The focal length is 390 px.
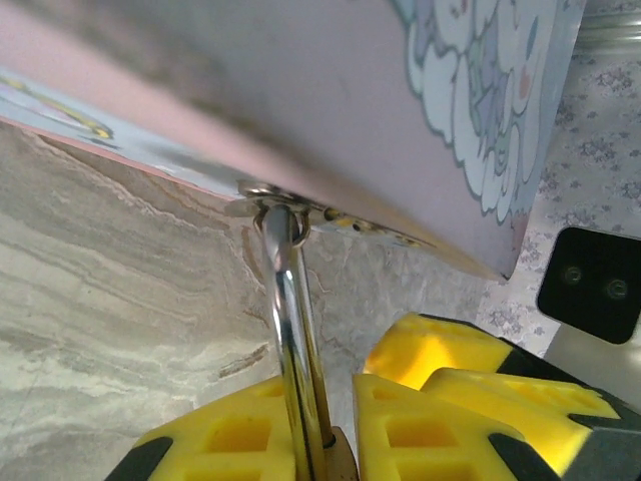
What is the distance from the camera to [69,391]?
0.09 m

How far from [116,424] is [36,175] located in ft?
0.22

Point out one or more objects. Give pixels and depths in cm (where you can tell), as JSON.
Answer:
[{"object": "pastel tin", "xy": [301, 90]}, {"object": "padlock", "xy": [293, 330], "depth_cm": 6.0}, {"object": "marble table", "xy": [110, 271], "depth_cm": 9.2}]

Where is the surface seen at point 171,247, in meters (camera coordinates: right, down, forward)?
(-0.041, 0.002, 0.105)

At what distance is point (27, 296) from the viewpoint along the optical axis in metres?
0.08

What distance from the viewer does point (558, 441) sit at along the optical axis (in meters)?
0.10

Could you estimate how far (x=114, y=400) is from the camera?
0.10 meters

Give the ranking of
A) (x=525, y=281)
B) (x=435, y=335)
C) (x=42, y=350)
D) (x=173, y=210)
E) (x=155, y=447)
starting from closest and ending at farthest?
(x=155, y=447), (x=42, y=350), (x=173, y=210), (x=435, y=335), (x=525, y=281)

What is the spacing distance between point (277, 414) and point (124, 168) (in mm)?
64

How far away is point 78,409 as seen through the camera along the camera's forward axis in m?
0.09

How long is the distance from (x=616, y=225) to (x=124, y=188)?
66.6 centimetres

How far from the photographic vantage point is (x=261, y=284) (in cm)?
14.1

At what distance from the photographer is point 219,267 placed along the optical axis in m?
0.12

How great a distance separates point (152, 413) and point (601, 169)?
27.01 inches

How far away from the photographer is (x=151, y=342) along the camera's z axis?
107mm

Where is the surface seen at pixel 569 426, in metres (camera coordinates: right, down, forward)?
(0.060, 0.046, 0.096)

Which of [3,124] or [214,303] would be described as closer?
[3,124]

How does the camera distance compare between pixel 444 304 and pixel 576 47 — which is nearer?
pixel 444 304
